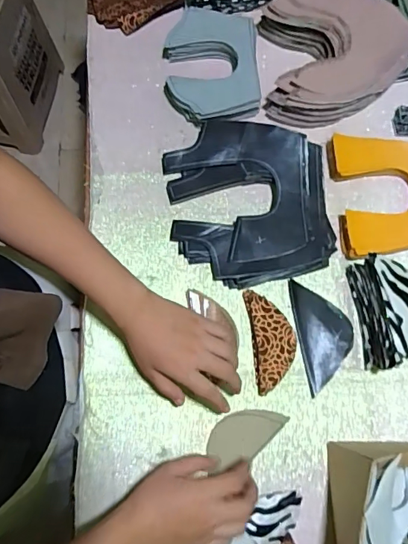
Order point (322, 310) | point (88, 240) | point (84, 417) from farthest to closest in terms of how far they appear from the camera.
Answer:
point (322, 310) → point (84, 417) → point (88, 240)

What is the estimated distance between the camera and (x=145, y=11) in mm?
607

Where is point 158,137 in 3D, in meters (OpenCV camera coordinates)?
(-0.061, -0.179, 0.591)

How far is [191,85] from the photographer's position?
1.881ft

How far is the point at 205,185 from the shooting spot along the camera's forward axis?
57.1cm

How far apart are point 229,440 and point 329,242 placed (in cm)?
25.6

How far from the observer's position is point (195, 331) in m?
0.471

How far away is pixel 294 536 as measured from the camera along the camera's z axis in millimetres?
496

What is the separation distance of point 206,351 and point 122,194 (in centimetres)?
23.2

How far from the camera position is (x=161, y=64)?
62.2 cm

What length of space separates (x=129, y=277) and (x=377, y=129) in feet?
1.328

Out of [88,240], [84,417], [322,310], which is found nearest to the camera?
[88,240]

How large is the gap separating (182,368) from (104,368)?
0.114 m

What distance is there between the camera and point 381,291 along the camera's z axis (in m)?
0.501

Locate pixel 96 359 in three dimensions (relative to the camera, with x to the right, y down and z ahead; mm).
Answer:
(-126, 100, 521)

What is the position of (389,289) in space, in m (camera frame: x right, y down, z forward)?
(0.196, 0.018, 0.498)

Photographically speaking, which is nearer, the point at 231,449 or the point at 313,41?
the point at 231,449

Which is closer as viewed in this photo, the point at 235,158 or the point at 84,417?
the point at 84,417

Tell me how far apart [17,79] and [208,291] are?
86.7 cm

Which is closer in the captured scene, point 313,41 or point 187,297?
point 187,297

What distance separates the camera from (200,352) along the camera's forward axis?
465 mm

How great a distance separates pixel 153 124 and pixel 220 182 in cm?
12.5

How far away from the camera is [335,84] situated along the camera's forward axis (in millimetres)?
567
